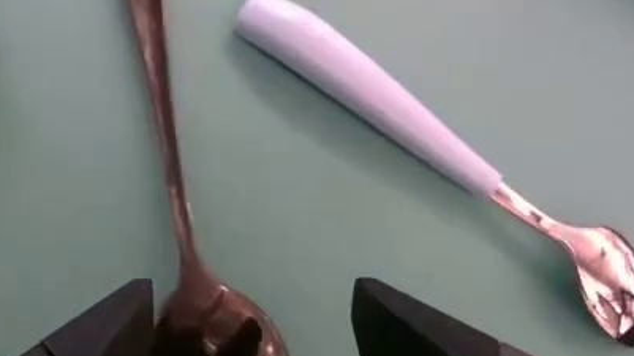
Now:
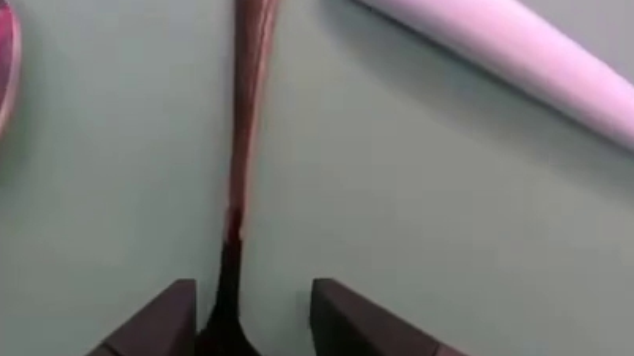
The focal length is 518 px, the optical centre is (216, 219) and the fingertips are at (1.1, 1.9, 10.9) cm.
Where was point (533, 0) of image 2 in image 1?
[385, 63]
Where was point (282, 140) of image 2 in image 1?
[196, 150]
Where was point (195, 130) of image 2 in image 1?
[126, 132]
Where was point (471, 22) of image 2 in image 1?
[340, 73]
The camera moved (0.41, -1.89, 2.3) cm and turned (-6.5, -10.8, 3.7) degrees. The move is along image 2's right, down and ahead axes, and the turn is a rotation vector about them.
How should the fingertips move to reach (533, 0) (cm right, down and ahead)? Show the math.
In image 1: (385, 63)
Lens distortion: small
With the camera's turn undone = (385, 63) rotated by (6.5, 10.8, -3.7) degrees = (498, -36)
Disparity in y = -36 - 0 = -36 px
Pixels from centre = -36 - 219 = -255 px
Depth = (focal length · move down - pixels from centre · move ahead) / disparity = (518 · (-1.89) - (-255) · 2.3) / (-36) = (-979.02 - (-586.5)) / (-36) = -392.52 / (-36) = 10.9 cm
Right of the camera ≈ 6.8 cm
Down from the camera ≈ -4.7 cm
From the fingertips = (right, down, depth) - fingertips = (6.8, -4.7, 10.9) - (1.1, 1.9, 10.9) = (5.7, -6.6, 0.0) cm
Between the fingers? no
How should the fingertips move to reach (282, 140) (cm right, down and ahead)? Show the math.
In image 1: (196, 150)
Lens distortion: small
With the camera's turn undone = (196, 150) rotated by (6.5, 10.8, -3.7) degrees = (288, 86)
Disparity in y = 86 - 140 = -54 px
Pixels from centre = 86 - 219 = -133 px
Depth = (focal length · move down - pixels from centre · move ahead) / disparity = (518 · (-1.89) - (-133) · 2.3) / (-54) = (-979.02 - (-305.9)) / (-54) = -673.12 / (-54) = 12.5 cm
Right of the camera = (x - centre x) · depth / focal length = (282 - 216) · 12.5 / 518 = 1.6 cm
Down from the camera = (y - centre y) · depth / focal length = (140 - 219) · 12.5 / 518 = -1.9 cm
From the fingertips = (right, down, depth) - fingertips = (1.6, -1.9, 12.5) - (1.1, 1.9, 10.9) = (0.5, -3.8, 1.6) cm
Between the fingers? no
